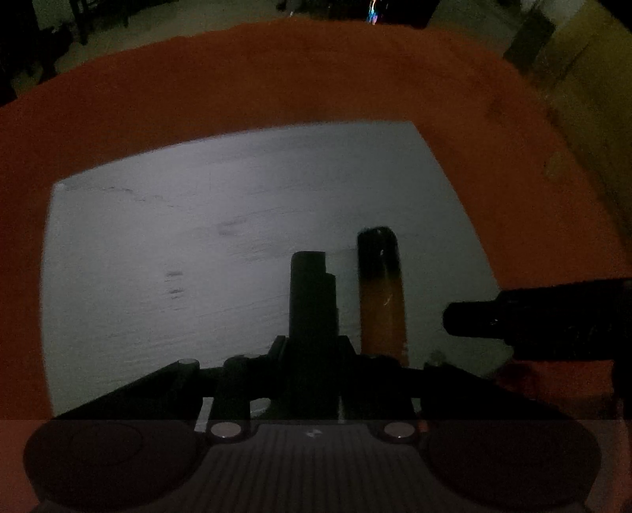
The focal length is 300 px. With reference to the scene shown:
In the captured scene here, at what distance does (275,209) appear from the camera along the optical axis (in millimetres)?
235

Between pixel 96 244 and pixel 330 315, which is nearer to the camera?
pixel 330 315

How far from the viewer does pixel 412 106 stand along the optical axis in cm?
34.4

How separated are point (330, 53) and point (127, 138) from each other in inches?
12.64

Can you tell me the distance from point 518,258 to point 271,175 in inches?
11.27

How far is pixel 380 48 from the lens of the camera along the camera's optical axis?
1.294ft

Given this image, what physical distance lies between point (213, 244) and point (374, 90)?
1.008ft

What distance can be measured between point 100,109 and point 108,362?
325 millimetres

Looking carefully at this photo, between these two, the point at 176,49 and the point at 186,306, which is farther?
the point at 176,49

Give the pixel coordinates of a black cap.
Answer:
(379, 254)

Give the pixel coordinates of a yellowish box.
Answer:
(585, 79)

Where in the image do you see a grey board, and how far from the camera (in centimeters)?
(221, 245), 21.7 centimeters

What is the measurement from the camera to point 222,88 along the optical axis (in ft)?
0.99

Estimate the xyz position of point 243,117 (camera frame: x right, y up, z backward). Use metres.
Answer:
(-0.078, 0.174, -0.287)

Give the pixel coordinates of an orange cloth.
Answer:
(277, 79)

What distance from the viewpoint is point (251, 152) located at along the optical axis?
0.828ft

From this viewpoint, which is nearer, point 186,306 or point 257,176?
point 186,306

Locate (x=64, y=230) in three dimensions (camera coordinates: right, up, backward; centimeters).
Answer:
(-23.0, 4.2, -19.9)

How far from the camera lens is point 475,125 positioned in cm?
36.1

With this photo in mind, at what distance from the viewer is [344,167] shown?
0.26 metres

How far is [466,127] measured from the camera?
0.35 metres
